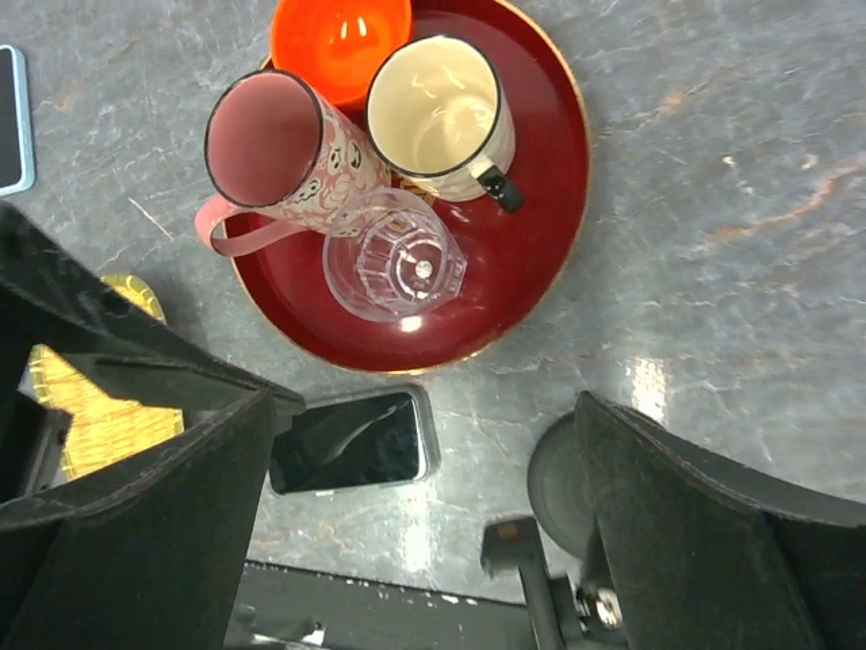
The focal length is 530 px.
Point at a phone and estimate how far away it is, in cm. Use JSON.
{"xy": [368, 439], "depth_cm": 42.3}
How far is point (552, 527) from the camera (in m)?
0.38
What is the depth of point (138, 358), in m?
0.17
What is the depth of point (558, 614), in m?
0.22
